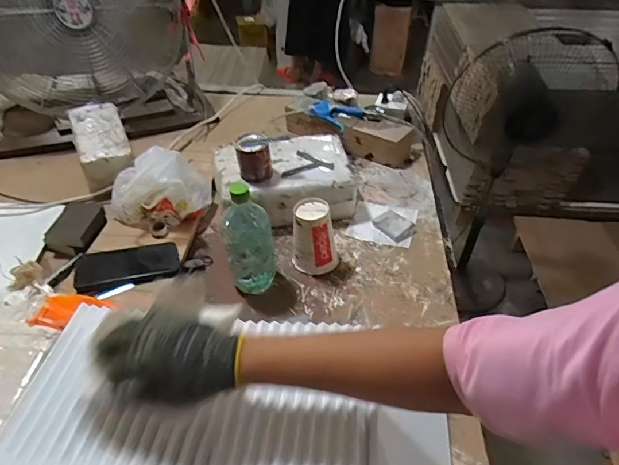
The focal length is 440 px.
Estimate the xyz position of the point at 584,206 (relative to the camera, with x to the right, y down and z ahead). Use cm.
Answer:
(121.1, -11.4, 192.7)

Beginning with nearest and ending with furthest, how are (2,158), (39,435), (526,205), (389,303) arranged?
1. (39,435)
2. (389,303)
3. (2,158)
4. (526,205)

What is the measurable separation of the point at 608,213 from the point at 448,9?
50.18 inches

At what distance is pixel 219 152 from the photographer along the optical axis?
3.091ft

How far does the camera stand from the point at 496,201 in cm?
192.3

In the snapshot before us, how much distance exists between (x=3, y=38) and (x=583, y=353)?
4.054 feet

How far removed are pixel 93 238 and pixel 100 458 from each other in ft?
1.52

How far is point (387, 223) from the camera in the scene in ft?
2.88

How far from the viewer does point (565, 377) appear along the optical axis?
279mm

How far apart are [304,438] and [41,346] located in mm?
376

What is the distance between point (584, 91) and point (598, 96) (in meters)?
0.10

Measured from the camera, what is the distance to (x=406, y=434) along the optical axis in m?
0.52

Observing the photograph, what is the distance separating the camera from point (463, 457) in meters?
0.56

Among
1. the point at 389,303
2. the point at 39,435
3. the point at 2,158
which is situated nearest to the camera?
the point at 39,435

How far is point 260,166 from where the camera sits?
0.83 meters

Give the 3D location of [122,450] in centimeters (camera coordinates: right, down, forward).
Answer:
(-20.7, 24.0, 48.6)

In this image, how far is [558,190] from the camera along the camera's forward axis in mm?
1885

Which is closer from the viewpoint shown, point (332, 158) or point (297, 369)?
point (297, 369)

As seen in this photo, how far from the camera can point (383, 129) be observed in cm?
103.1

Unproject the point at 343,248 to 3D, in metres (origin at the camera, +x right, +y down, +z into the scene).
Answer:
(0.066, 0.030, 0.850)

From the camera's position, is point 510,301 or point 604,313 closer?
point 604,313

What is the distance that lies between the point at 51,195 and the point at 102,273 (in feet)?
1.27

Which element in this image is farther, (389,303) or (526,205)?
(526,205)
